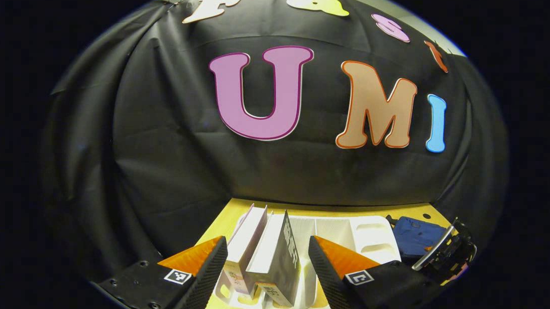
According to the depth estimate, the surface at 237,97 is 0.460 meters from the camera.
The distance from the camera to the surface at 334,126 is 0.453 meters.
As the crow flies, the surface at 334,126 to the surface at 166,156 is 0.599 meters.
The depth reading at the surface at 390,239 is 0.238 meters.
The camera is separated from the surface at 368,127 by 0.435 meters.
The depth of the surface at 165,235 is 0.471 meters.
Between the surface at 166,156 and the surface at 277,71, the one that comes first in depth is the surface at 277,71.
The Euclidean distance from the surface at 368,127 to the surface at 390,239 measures 0.363 meters.
